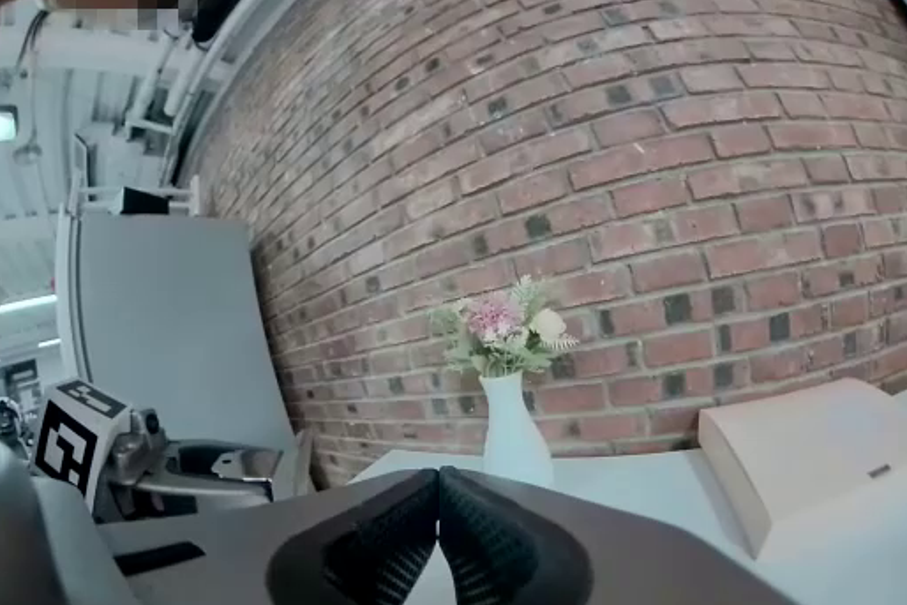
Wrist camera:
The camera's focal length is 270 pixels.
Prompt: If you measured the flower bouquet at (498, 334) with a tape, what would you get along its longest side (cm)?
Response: 16.0

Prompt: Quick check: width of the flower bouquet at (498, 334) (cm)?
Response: 10.8

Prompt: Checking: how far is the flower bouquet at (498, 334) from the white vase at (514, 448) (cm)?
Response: 17.0

